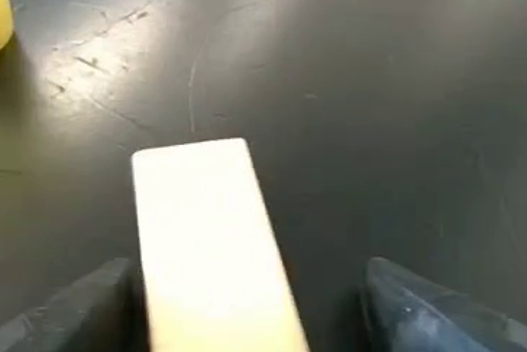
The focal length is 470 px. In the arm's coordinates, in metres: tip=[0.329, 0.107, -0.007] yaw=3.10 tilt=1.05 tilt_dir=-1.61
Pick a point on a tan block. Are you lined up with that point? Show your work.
Tan block: pixel (213, 270)
Going straight down, the gripper lands at: (253, 282)
Error right in the image ≈ -0.009 m
Error up in the image ≈ -0.005 m, after correcting for the viewing angle (in raw pixels, the point is above the landing spot)
Image right, in the arm's axes = (cos(yaw), sin(yaw)) = (cos(3.10), sin(3.10)) = (-0.999, 0.042)
Image up, in the arm's axes = (-sin(yaw), cos(yaw)) = (-0.042, -0.999)
Move = error right × image right + error up × image up = -0.009 × (-0.999, 0.042) + (-0.005) × (-0.042, -0.999) = (0.009, 0.005) m
Target = tip + move = (0.329, 0.107) + (0.009, 0.005) = (0.338, 0.112) m
Distance to move = √(0.009² + 0.005²) = 0.010 m
Lined up (within 0.02 m)? 0.010 < 0.02, so yes
